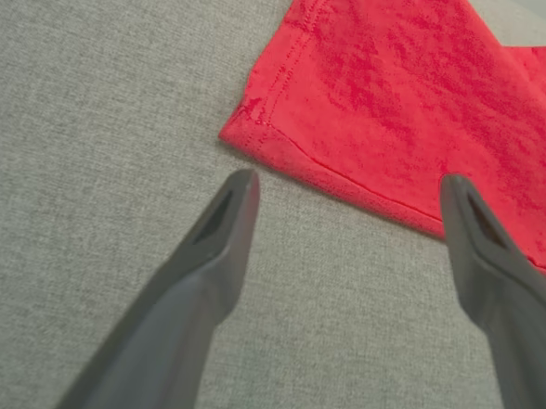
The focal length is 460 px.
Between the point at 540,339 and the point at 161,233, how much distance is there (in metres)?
0.14

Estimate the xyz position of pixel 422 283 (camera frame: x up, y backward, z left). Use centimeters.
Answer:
(-3.6, -20.4, -6.9)

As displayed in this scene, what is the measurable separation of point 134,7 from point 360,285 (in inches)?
6.35

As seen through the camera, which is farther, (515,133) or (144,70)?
(515,133)

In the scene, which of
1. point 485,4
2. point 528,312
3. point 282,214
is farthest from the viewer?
point 485,4

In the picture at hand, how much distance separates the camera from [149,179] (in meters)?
0.18

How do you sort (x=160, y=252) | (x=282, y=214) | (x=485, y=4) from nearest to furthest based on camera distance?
1. (x=160, y=252)
2. (x=282, y=214)
3. (x=485, y=4)

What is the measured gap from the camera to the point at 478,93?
0.733 ft

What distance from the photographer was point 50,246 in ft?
0.52

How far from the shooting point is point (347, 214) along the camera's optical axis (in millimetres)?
204

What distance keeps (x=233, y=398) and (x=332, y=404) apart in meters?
0.04

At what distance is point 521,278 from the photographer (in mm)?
72

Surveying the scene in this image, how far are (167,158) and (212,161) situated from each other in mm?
17

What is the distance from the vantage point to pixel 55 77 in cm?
18.1

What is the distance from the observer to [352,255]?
0.646ft

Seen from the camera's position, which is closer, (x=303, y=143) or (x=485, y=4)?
(x=303, y=143)

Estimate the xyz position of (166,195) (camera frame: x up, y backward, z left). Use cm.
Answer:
(0.4, -17.9, 4.0)

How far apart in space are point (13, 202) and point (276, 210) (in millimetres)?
93

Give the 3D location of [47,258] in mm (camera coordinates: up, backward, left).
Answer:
(-17, -158, 72)

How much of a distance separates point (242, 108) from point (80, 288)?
3.53 inches

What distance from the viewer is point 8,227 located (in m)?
0.16

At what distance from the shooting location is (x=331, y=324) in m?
0.18

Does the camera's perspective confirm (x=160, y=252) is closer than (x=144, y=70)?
Yes
